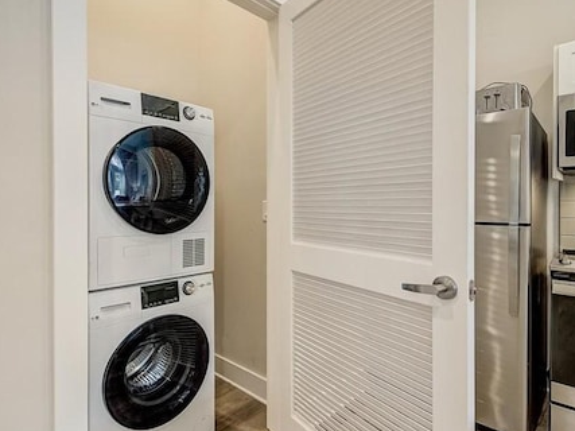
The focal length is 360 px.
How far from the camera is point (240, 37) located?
2285 millimetres

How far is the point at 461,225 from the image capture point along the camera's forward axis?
3.41ft

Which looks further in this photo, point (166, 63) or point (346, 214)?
point (166, 63)

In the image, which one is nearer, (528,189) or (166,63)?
(528,189)

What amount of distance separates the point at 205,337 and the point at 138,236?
0.60 m

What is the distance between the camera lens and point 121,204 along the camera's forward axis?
4.45 ft

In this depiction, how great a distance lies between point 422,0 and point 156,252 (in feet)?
4.40

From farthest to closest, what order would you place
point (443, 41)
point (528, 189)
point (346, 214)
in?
point (528, 189)
point (346, 214)
point (443, 41)

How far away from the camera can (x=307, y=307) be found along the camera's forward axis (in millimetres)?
1599

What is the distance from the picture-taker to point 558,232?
2344 mm

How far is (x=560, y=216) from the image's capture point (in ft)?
7.64

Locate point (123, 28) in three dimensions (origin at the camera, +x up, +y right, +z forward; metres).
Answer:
(1.22, -1.08, 2.24)

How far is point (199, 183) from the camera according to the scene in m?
1.64

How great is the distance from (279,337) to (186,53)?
2.07 metres

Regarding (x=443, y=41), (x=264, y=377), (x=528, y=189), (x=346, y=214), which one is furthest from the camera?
(x=264, y=377)

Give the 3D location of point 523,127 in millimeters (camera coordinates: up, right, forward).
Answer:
(420, 1106, 1732)

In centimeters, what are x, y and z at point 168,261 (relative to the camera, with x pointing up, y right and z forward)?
(-20, -53, 156)

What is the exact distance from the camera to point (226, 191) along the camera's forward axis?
2.45 m

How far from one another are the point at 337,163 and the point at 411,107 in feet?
1.20

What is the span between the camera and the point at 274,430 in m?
1.85

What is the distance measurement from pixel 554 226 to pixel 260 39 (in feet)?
7.17

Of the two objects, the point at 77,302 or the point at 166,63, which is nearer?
the point at 77,302

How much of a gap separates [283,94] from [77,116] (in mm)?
911
